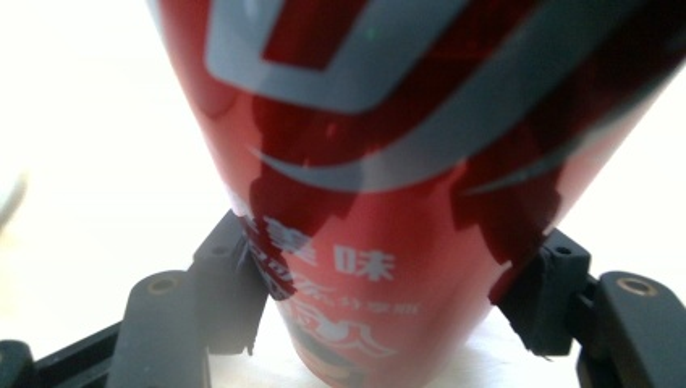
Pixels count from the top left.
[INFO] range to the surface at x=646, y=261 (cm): 14.4
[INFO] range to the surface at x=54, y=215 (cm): 18.7
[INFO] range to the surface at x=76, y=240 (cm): 17.6
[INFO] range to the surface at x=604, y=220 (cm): 15.6
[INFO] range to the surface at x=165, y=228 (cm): 17.5
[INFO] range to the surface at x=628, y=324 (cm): 5.5
